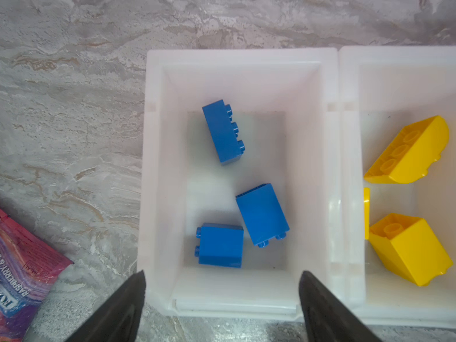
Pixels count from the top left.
Operator: Cropping steadily from the left border, which object starts losing pixels first: the blue lego @ (265, 221) or the yellow lego @ (402, 164)?
Robot: the blue lego
Operator: Which of the yellow lego @ (402, 164) or the blue lego @ (265, 221) would a right-to-left scan of the image pass over first?
Robot: the yellow lego
